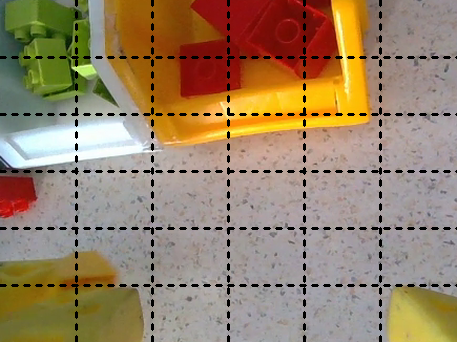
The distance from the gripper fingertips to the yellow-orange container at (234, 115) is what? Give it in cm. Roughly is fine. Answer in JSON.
{"answer_cm": 14}
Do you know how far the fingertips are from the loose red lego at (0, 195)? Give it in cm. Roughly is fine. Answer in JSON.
{"answer_cm": 27}
